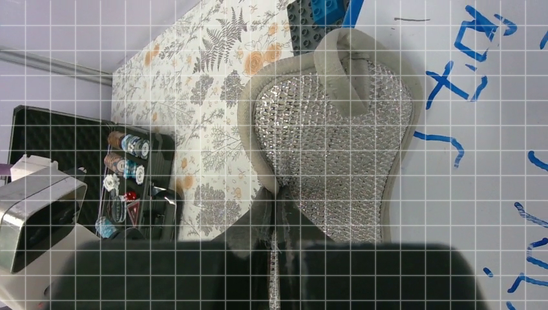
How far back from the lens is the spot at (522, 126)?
About 21.1 centimetres.
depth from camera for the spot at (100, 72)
About 84.2 centimetres.
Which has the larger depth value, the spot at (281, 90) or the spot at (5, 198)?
The spot at (5, 198).
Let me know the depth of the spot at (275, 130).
About 12.0 centimetres.
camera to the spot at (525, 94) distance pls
About 21.0 centimetres.
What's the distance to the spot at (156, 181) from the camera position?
About 54.2 centimetres.
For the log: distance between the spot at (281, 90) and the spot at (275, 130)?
About 1.7 centimetres.
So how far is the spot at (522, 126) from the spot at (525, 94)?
About 2.5 centimetres.
